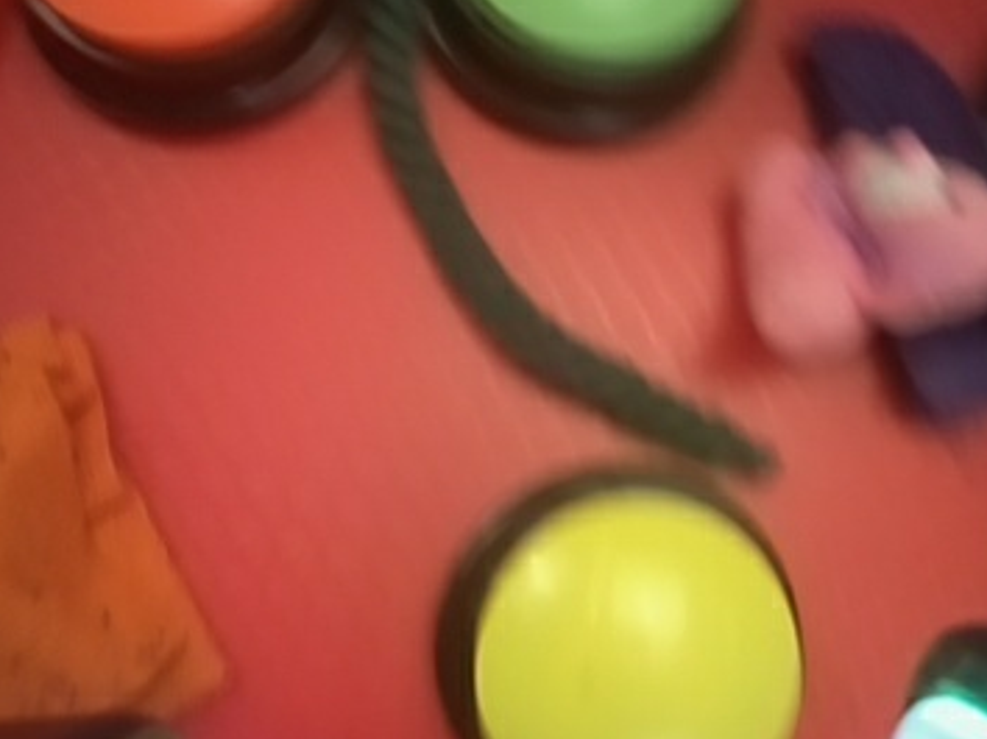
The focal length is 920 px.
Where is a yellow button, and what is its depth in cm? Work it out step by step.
Pixel: (637, 645)
Edges: (475, 667), (798, 667)
Size in pixels = 798 - 475 = 323 px
Physical size ~ 7.1 cm
Depth = focal length * physical size / size in pixels = 920 * 7.1 / 323 = 20.2 cm
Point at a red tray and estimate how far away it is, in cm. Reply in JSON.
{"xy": [322, 430], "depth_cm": 22.1}
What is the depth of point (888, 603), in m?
0.23
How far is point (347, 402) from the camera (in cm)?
22.2
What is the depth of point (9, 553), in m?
0.18
